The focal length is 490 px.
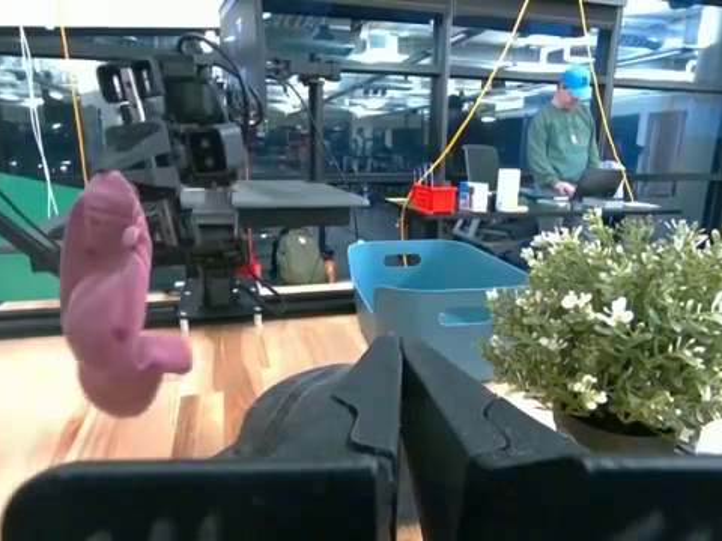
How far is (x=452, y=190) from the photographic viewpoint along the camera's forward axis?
2315mm

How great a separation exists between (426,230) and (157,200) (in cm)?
204.7

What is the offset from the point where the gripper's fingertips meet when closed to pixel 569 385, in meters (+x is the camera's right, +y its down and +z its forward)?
(0.120, 0.053, 0.195)

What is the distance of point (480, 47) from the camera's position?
11.422ft

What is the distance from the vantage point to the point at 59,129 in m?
3.120

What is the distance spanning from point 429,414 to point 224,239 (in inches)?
26.08

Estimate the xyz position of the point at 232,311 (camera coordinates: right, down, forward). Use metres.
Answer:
(-0.197, 0.063, 0.746)

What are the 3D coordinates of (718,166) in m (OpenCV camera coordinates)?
(2.869, -0.840, 3.901)

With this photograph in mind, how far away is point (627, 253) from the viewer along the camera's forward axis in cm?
32.0

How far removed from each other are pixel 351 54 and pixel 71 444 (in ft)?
11.109

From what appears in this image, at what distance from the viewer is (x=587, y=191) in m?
2.764

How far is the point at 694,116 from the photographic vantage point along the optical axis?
3799 millimetres

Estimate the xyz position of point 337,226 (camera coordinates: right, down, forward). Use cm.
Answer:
(-5.5, -10.4, 114.7)

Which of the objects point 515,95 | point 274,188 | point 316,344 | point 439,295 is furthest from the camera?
point 515,95

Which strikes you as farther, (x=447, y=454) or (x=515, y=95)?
(x=515, y=95)

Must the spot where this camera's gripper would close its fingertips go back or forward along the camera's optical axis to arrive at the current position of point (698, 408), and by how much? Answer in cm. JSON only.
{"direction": "forward", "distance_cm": 16.3}

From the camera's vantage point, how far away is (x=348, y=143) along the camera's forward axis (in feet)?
11.423

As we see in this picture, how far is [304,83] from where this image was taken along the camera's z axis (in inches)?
58.54

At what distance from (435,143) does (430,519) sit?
144.35 inches

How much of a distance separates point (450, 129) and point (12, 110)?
9.573 ft

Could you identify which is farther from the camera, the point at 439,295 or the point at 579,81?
the point at 579,81

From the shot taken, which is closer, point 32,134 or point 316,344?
point 316,344

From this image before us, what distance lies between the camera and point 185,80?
52.4 centimetres

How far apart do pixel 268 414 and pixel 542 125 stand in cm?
335.2

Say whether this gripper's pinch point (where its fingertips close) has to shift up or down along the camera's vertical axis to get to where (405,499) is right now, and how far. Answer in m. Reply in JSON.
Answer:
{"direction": "down", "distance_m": 0.142}

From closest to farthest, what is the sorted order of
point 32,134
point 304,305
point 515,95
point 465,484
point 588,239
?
point 465,484 < point 588,239 < point 304,305 < point 32,134 < point 515,95

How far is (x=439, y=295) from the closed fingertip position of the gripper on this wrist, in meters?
0.407
